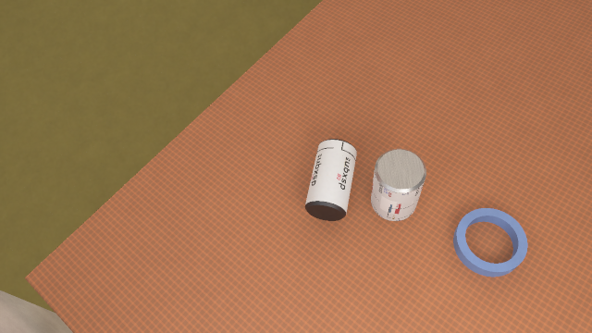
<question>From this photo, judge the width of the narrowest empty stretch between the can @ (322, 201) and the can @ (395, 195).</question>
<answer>3.4 cm.</answer>
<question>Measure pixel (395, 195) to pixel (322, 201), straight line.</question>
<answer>11.0 cm.</answer>
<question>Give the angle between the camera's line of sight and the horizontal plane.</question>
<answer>60°.</answer>
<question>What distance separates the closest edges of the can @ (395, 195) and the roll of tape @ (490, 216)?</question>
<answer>6.9 cm.</answer>
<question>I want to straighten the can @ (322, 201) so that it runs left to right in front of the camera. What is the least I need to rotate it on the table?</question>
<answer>78°.</answer>
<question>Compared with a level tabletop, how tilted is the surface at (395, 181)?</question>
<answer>0°.</answer>
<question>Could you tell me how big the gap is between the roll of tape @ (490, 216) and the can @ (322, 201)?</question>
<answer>16.9 cm.</answer>
